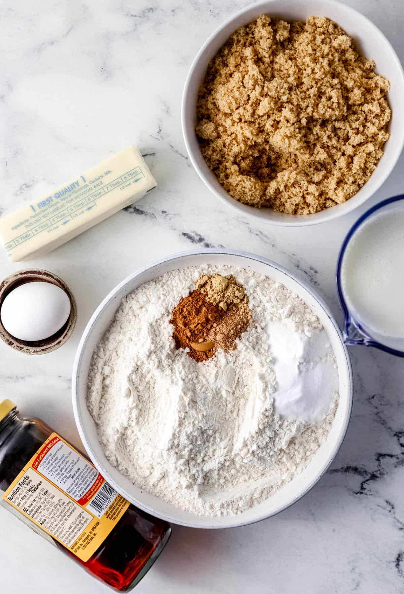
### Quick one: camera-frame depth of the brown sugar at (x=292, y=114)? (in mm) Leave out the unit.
509

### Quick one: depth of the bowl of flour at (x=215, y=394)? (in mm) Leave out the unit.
529

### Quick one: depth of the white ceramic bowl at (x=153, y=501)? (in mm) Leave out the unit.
545

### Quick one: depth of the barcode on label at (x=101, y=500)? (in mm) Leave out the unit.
545

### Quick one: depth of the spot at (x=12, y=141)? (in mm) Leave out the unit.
597

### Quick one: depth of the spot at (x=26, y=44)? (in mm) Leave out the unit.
593

